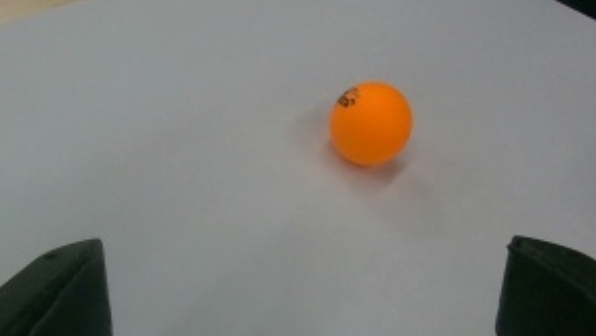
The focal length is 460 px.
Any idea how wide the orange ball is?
about 3.8 centimeters
